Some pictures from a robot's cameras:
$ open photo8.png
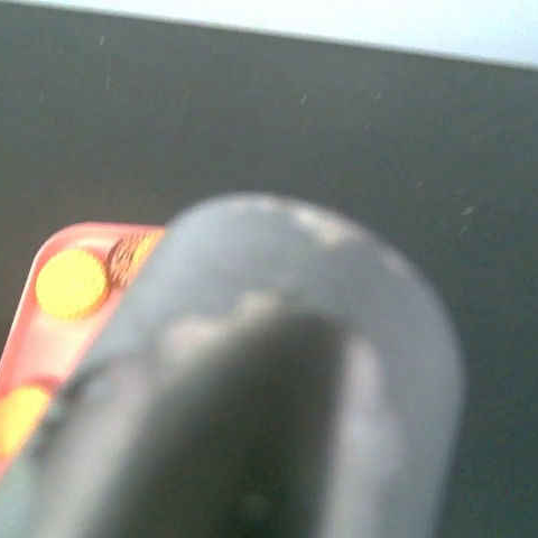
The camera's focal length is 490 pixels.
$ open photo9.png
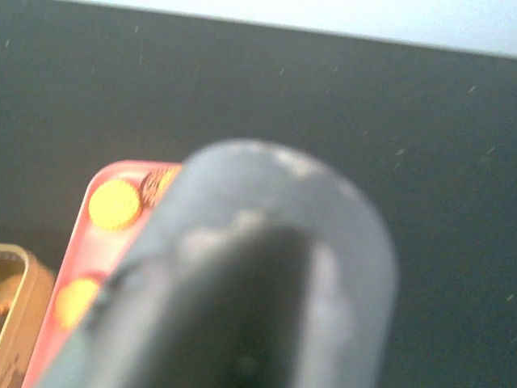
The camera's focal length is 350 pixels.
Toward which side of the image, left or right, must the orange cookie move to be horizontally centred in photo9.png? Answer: right
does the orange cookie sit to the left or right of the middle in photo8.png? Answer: left
